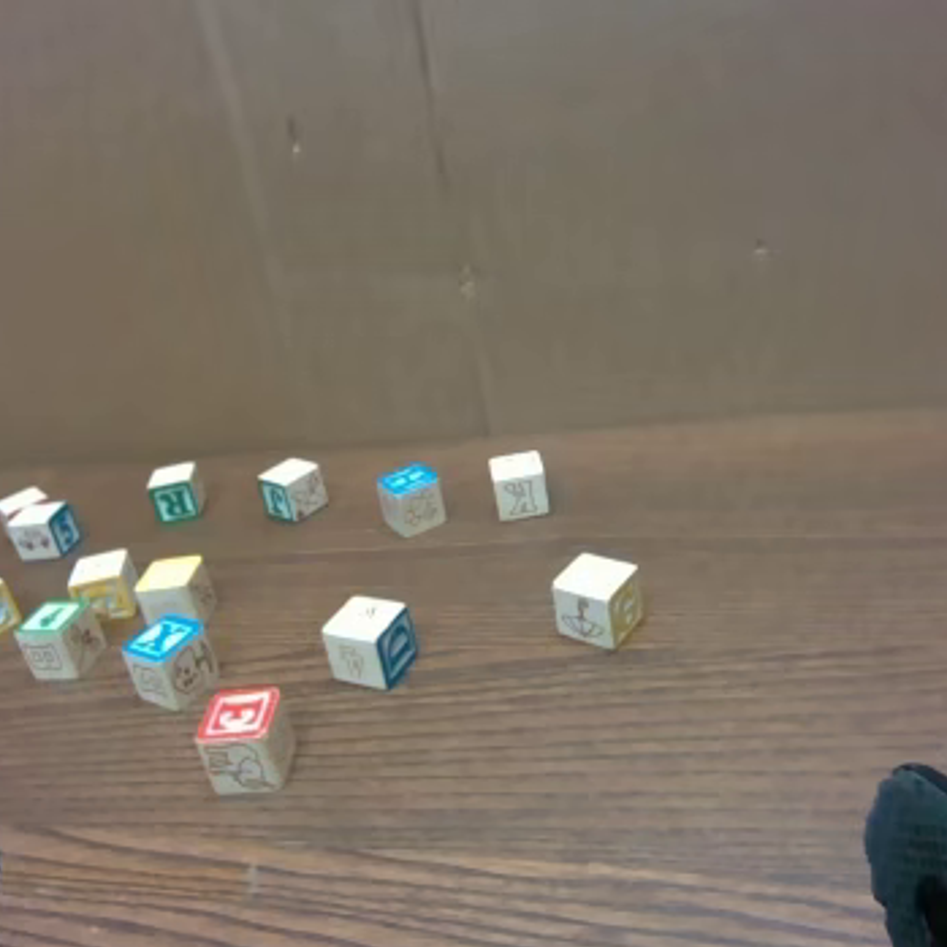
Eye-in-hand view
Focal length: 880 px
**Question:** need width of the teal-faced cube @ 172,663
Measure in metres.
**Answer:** Approx. 0.041 m

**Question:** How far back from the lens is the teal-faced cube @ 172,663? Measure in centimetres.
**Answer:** Approx. 41.1 cm

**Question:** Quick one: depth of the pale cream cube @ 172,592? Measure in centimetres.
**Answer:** Approx. 47.0 cm

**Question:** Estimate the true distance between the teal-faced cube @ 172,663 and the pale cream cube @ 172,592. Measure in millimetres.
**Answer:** Approx. 67 mm

